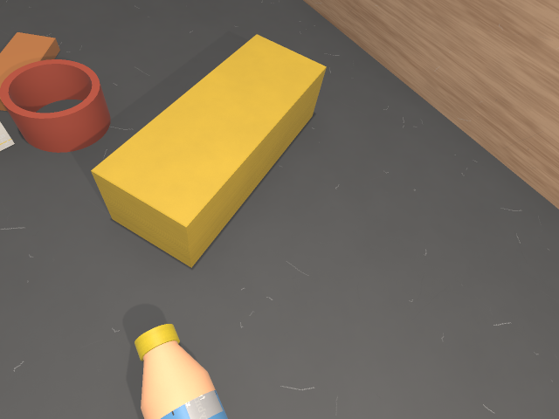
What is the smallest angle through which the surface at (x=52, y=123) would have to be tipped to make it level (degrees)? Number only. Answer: 90
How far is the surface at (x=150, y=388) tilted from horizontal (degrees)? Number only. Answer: 44
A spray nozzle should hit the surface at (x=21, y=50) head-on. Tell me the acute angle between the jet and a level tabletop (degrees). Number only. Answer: 90
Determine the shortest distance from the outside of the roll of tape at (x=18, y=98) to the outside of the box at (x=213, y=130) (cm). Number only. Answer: 8.3
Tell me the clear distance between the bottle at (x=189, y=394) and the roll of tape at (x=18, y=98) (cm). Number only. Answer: 22.9
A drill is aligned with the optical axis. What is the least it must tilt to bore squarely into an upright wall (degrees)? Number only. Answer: 56
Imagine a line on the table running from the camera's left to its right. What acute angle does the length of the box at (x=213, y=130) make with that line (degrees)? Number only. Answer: 61
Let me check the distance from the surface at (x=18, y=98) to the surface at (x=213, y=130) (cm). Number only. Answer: 22.2
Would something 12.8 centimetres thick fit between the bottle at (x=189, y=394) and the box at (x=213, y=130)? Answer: No.
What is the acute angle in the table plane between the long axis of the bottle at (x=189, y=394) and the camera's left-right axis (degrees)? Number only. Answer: 60
